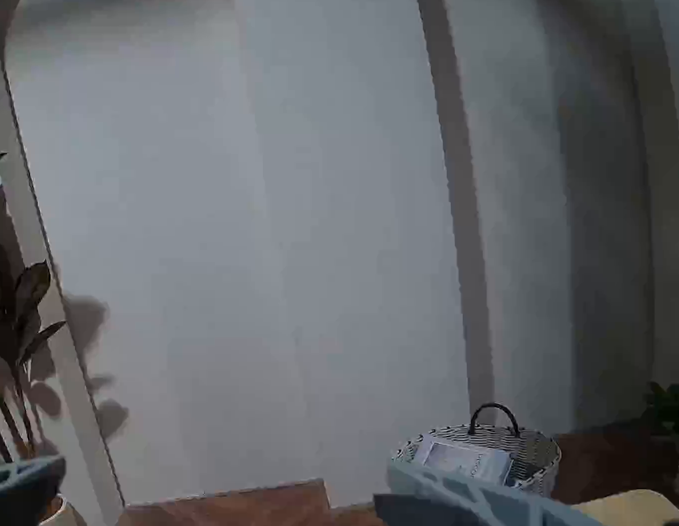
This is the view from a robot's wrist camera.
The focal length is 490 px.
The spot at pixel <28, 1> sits one hundred forty-one centimetres from the camera.
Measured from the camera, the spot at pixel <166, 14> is one hundred forty-nine centimetres away.
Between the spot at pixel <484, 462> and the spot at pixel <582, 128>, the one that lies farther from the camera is the spot at pixel <582, 128>.
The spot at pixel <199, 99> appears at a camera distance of one hundred fifty-three centimetres.
